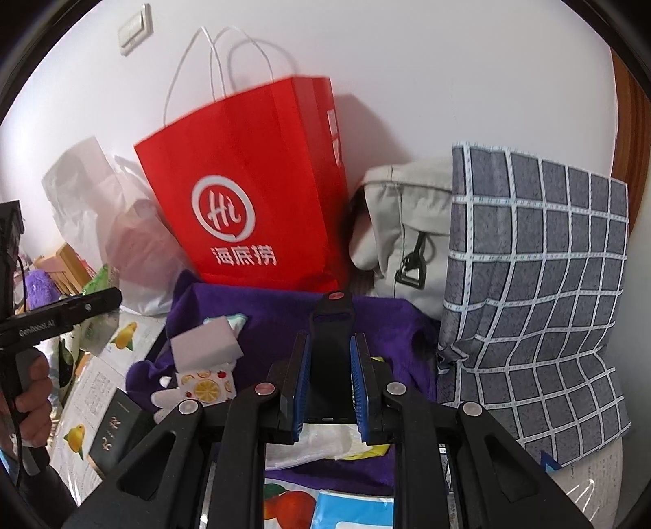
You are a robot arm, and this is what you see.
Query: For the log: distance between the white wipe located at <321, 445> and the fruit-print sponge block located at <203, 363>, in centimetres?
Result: Approximately 15.7 cm.
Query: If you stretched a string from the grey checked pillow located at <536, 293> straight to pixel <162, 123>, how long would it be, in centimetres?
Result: Approximately 55.6 cm.
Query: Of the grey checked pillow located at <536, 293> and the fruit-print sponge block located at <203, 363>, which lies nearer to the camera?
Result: The grey checked pillow.
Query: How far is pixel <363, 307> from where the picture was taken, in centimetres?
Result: Approximately 28.5 cm.
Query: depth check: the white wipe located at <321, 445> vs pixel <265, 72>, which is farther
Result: Pixel <265, 72>.
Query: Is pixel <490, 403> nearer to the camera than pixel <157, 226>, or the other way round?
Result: Pixel <490, 403>.
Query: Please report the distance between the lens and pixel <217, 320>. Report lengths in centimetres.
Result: Approximately 27.5 cm.
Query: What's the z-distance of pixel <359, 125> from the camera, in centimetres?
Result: Approximately 27.5 cm.
